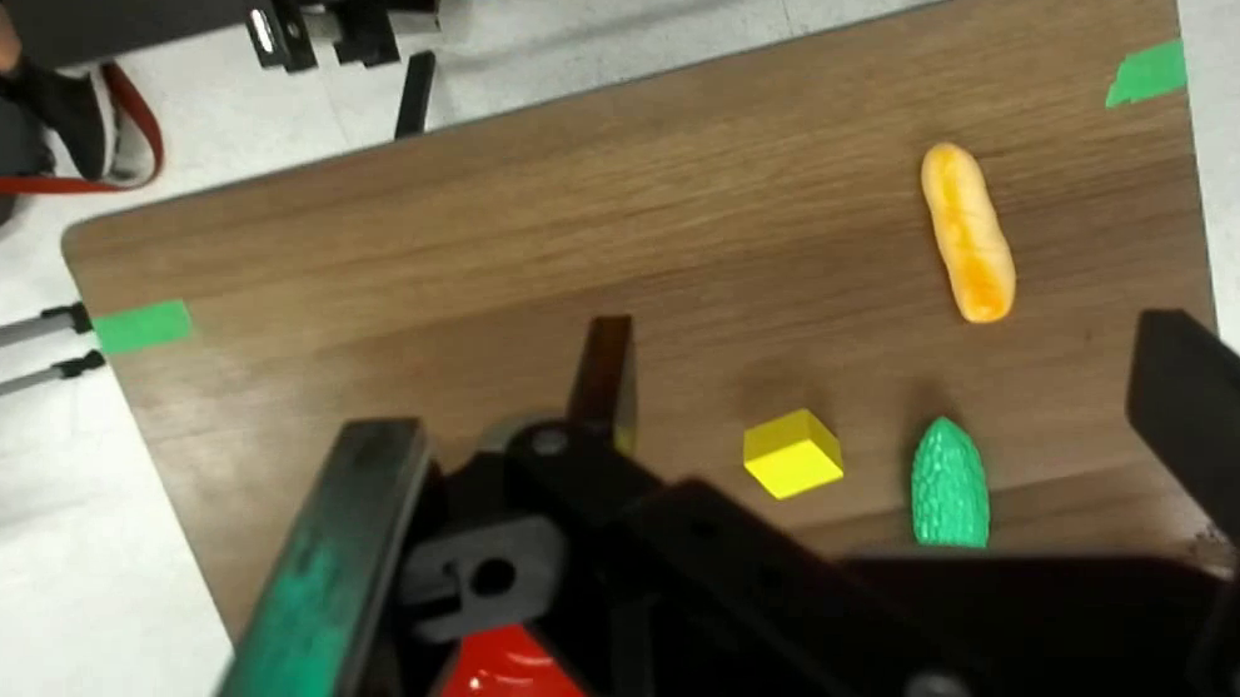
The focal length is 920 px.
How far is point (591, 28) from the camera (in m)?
1.170
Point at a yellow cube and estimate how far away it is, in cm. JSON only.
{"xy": [792, 448], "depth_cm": 49.7}
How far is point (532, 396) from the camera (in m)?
0.537
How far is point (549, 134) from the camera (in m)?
0.502
